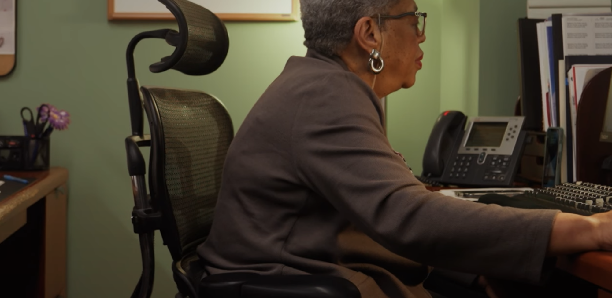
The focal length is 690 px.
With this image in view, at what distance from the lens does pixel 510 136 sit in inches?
79.1

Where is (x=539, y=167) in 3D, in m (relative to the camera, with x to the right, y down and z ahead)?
(0.61, 0.05, 1.96)

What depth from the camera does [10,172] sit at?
6.60ft

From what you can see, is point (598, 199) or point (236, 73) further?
point (236, 73)

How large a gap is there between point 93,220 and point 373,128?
5.03 feet

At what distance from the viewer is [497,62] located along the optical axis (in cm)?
230

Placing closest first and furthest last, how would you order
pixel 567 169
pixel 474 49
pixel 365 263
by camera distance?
1. pixel 365 263
2. pixel 567 169
3. pixel 474 49

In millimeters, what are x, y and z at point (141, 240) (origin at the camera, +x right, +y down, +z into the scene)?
(-326, 181, 1344)

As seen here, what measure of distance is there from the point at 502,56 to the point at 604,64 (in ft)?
1.31

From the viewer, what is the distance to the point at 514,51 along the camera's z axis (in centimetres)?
231

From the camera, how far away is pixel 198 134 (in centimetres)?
147

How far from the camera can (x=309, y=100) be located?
3.91 feet

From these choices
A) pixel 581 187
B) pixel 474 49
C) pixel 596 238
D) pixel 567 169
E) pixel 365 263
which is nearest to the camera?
pixel 596 238

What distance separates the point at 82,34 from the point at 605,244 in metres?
1.88

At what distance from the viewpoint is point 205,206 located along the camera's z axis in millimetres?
1468

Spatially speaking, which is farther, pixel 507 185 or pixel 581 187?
pixel 507 185

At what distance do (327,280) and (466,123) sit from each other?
4.20ft

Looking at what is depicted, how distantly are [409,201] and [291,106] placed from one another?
26cm

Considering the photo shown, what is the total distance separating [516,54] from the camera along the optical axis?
7.57 ft

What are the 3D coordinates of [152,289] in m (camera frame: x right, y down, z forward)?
(-0.31, 0.28, 1.36)

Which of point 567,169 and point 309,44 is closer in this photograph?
point 309,44

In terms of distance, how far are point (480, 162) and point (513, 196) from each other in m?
0.52

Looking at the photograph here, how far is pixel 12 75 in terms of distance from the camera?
2354 mm
